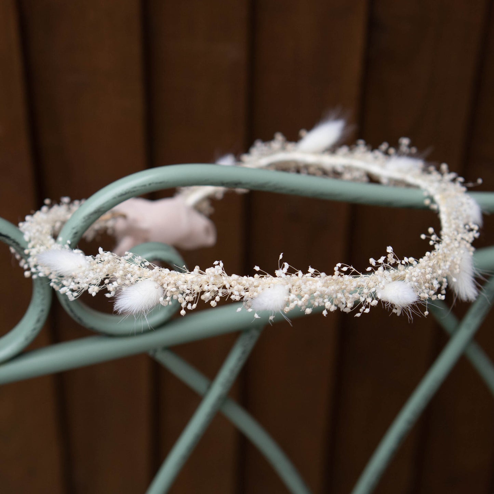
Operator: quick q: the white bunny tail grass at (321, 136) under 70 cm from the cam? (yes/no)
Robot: Yes.
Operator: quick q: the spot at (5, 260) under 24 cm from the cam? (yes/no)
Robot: No.
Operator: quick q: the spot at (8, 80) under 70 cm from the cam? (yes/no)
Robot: Yes.
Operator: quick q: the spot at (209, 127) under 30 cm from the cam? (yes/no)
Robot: No.
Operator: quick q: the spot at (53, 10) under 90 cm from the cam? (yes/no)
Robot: Yes.
